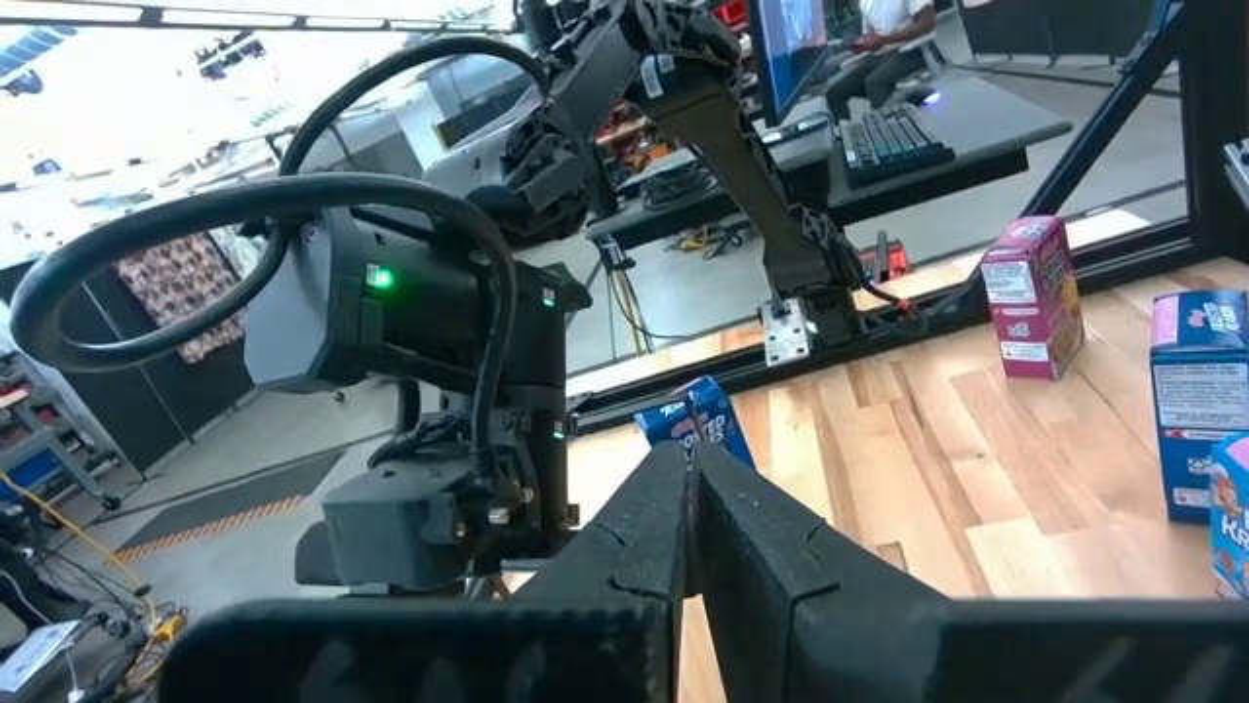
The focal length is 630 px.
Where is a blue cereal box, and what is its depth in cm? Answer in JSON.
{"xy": [1199, 348], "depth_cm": 33.2}
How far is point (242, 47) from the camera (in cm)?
487.1
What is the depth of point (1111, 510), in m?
0.411
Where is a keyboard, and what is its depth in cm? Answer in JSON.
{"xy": [890, 145], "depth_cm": 107.2}
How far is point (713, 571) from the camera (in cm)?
8.6
